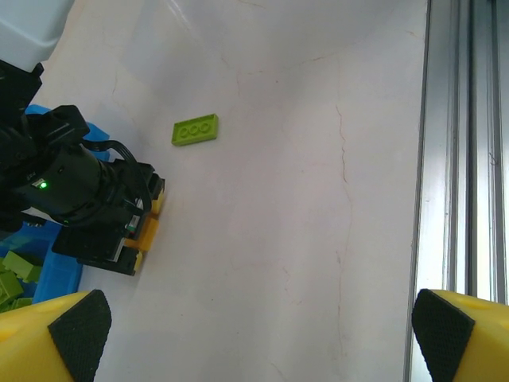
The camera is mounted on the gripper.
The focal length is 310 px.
Direction to move the gripper sideways, away from the small lime green plastic brick near (200, 129): right.
the on-screen vertical direction for getting the small lime green plastic brick near (200, 129) to the green lego near (27, 268) is down
In the photo, the small lime green plastic brick near (200, 129) appears, relative to the green lego near (27, 268), more to the right.
